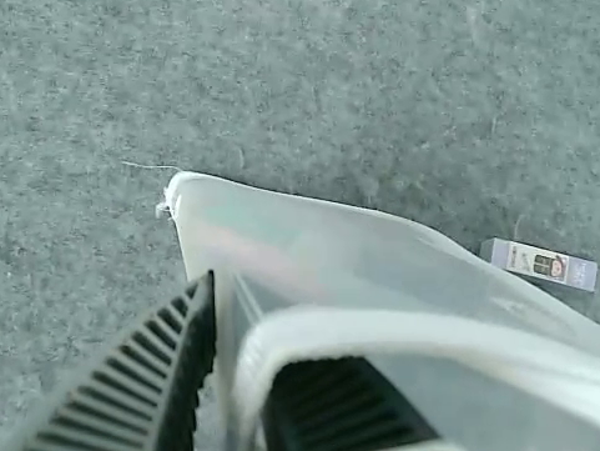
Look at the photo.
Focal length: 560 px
Query: How far back from the lens is point x=155, y=191? Round it.
Result: Approximately 32 centimetres.
Query: 20 centimetres — is the small purple-labelled eraser at x=539, y=265 closer than that to the camera?
Result: no
Query: I need to know which is nearer the camera, point x=314, y=14 or point x=161, y=247.
Result: Point x=161, y=247 is nearer the lens.
Query: How far off is point x=212, y=148 from whoever took this picture? Round it.
Result: The depth is 33 centimetres.
Query: the depth at point x=433, y=81? Round it.
Result: Maybe 36 centimetres.
Query: distance from camera to point x=440, y=66? Round it.
Result: Point x=440, y=66 sits about 37 centimetres away.
Query: Can you tell how far point x=346, y=134 is from the camera? Round it.
Result: Around 35 centimetres.
Query: So how far is point x=212, y=148 from the small purple-labelled eraser at x=539, y=265? Round it.
Result: About 20 centimetres, straight-line.
